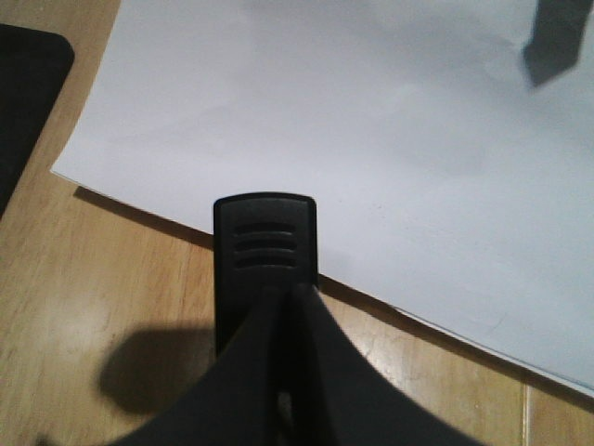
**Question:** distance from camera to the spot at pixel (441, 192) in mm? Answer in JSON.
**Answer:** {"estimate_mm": 232}

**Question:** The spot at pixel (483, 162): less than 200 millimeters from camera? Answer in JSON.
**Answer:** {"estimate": false}

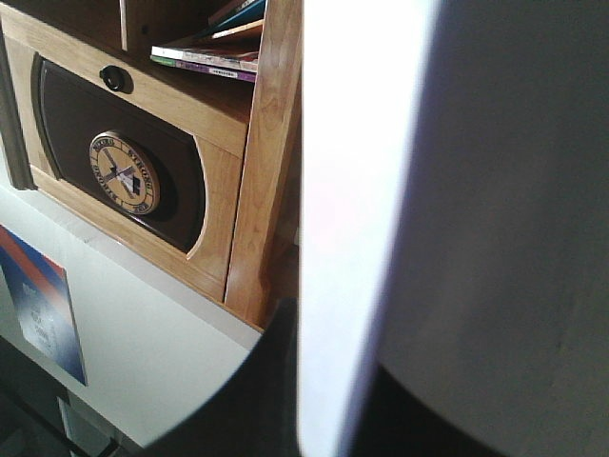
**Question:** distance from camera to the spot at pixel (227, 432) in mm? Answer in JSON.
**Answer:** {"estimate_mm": 64}

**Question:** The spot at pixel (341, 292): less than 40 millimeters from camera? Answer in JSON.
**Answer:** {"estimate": false}

